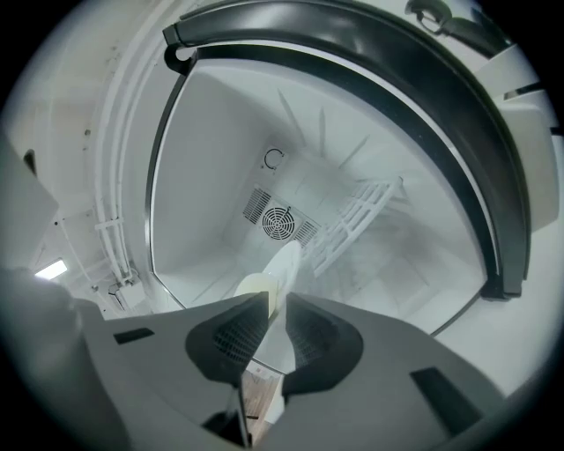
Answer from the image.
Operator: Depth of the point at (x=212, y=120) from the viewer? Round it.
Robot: 6in
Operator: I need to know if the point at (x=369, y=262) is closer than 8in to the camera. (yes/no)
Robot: no
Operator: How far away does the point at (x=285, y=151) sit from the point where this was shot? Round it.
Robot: 10in
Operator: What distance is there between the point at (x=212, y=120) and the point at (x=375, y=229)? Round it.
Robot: 14in
